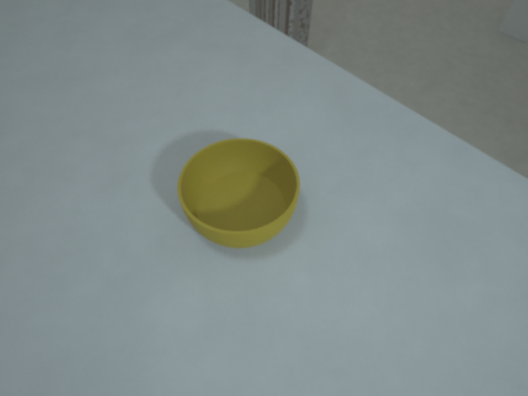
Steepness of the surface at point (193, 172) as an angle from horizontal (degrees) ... 84
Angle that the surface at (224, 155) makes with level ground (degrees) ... 82
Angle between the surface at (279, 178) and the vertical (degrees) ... 21
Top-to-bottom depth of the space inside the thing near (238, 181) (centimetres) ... 3.7
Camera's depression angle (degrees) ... 54
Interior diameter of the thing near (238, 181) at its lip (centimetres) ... 9.9
